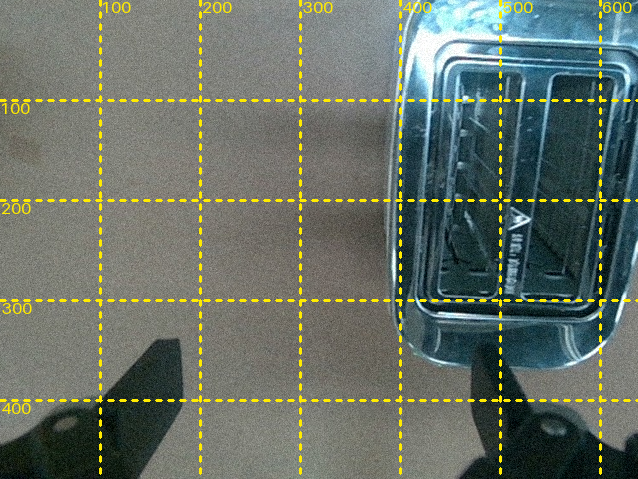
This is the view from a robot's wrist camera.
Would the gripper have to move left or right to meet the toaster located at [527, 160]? right
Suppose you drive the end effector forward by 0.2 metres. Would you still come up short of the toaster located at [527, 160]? no
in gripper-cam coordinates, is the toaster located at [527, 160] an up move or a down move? up
